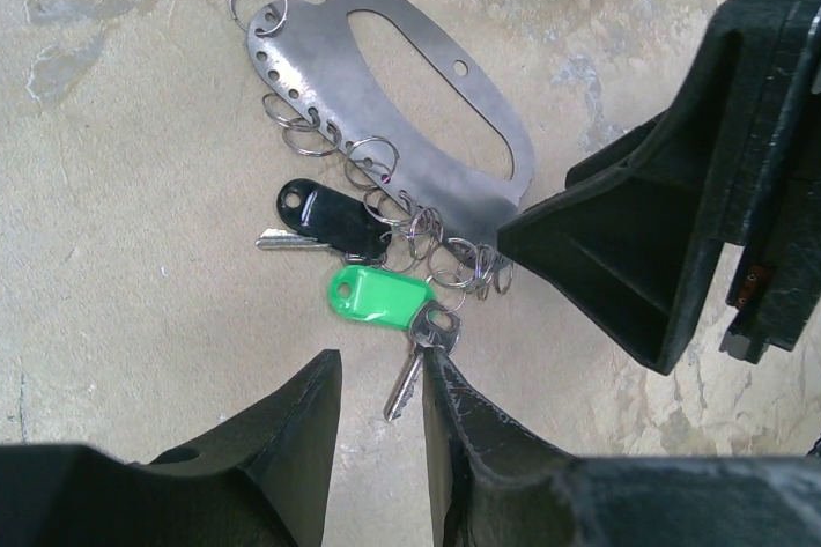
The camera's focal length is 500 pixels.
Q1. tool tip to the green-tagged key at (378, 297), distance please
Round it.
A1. Around 6 cm, I'd say.

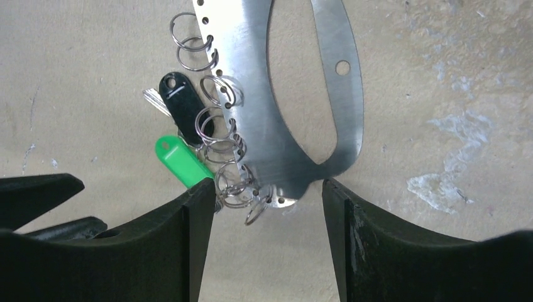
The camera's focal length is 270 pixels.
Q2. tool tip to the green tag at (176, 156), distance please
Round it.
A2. Around 7 cm, I'd say.

